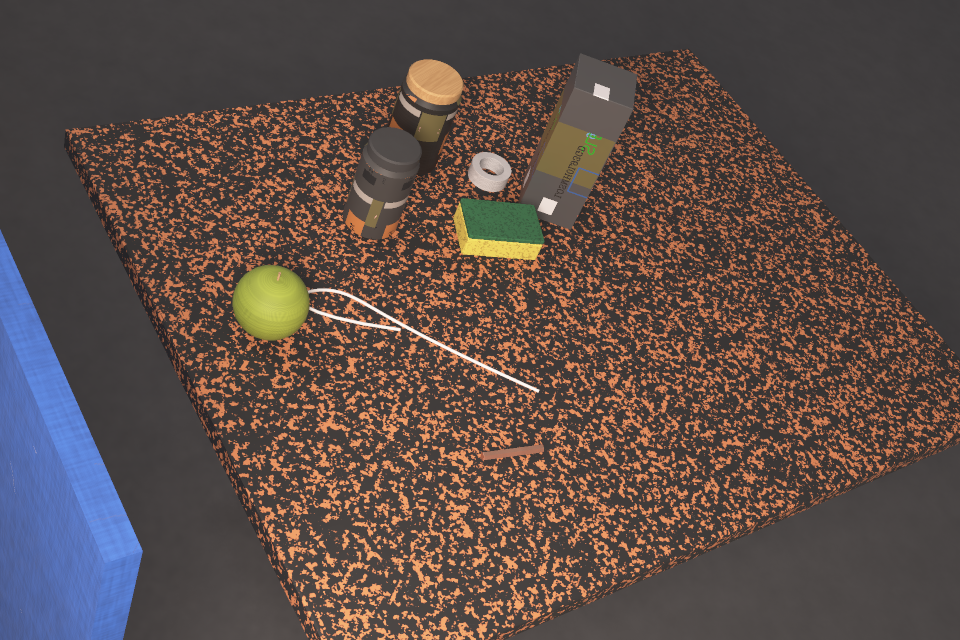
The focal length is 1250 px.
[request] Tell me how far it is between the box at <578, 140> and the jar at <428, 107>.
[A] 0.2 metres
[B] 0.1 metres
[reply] [A] 0.2 metres
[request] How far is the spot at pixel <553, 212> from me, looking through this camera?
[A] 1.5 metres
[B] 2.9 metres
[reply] [A] 1.5 metres
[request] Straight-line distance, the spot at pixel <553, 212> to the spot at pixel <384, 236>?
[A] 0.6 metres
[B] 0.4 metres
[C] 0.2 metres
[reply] [C] 0.2 metres
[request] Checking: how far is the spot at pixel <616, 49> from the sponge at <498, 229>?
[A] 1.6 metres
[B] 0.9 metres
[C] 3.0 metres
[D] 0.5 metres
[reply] [A] 1.6 metres
